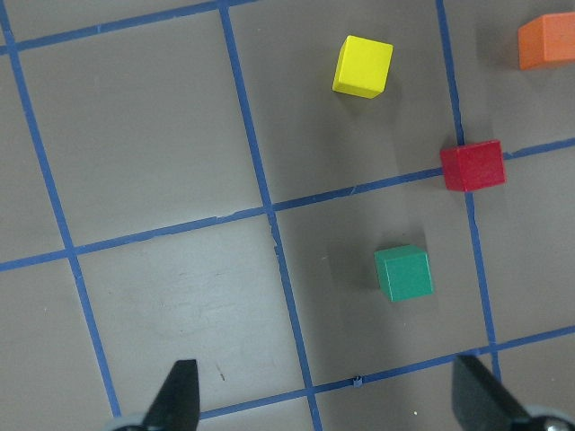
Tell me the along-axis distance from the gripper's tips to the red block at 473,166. About 0.308 m.
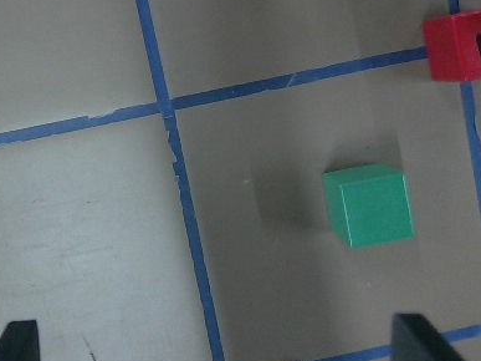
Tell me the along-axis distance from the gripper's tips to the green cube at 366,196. About 0.263 m.
